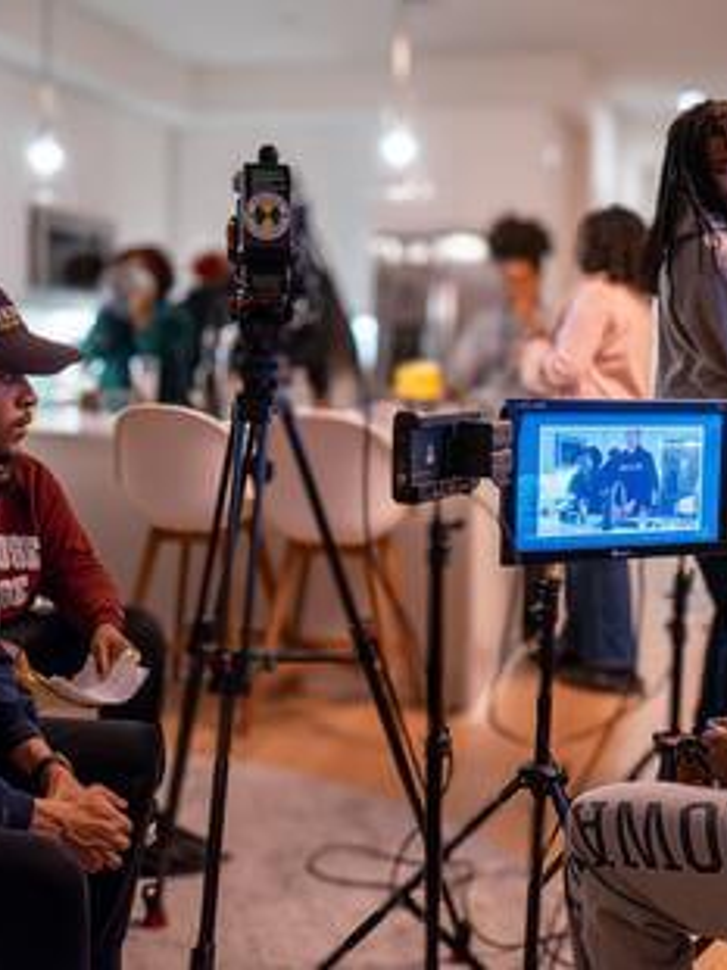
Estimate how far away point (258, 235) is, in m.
1.89
